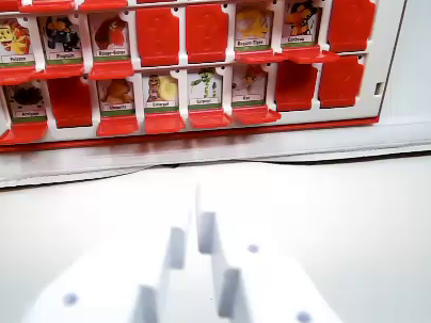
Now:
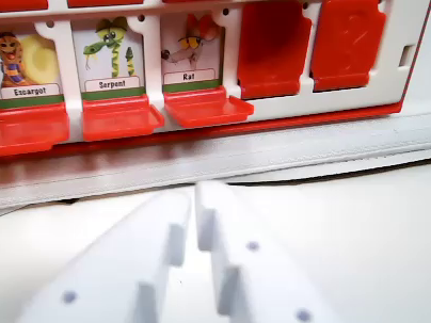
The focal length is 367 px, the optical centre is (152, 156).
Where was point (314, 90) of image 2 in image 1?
[320, 107]
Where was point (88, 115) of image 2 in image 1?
[190, 117]
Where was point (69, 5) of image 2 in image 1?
[188, 62]
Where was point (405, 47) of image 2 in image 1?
[378, 84]
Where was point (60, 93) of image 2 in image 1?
[176, 105]
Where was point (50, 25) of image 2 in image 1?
[177, 71]
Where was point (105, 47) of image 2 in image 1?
[201, 82]
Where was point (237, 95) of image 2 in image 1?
[273, 109]
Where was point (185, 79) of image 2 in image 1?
[244, 99]
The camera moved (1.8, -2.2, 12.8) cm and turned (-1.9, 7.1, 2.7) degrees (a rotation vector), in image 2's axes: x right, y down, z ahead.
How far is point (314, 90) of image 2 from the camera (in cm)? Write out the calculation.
In image 1: (320, 107)
Lens distortion: small
With the camera's turn undone = (320, 107) rotated by (1.9, -7.1, -2.7) degrees = (266, 91)
Parallax in x = 266 − 314 = -48 px
Pixels from centre = 266 − 152 = 114 px
Depth = (focal length × move right − pixels from centre × move ahead) / parallax = (367 × 1.8 − 114 × 12.8) / (-48) = (660.6 − 1459.2) / (-48) = -798.6 / (-48) = 16.6 cm
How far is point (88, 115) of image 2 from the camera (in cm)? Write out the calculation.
In image 1: (190, 117)
Lens distortion: small
With the camera's turn undone = (190, 117) rotated by (1.9, -7.1, -2.7) degrees = (142, 104)
Parallax in x = 142 − 88 = 54 px
Pixels from centre = 142 − 152 = -10 px
Depth = (focal length × move right − pixels from centre × move ahead) / parallax = (367 × 1.8 − (-10) × 12.8) / 54 = (660.6 − (-128)) / 54 = 788.6 / 54 = 14.6 cm
